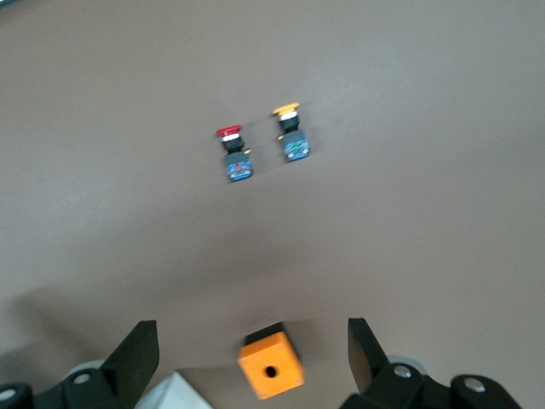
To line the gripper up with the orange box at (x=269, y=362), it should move 0.006 m to the right and 0.216 m down.
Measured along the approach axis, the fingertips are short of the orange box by 0.312 m.
